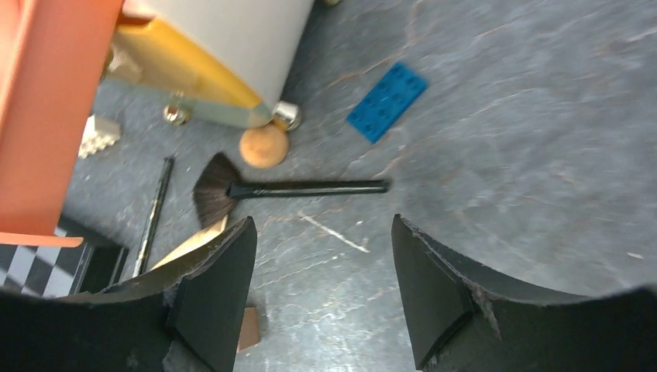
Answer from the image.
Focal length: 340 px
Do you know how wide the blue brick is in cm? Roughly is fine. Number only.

3

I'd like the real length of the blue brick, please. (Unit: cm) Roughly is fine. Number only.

6

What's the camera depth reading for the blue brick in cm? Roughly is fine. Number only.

27

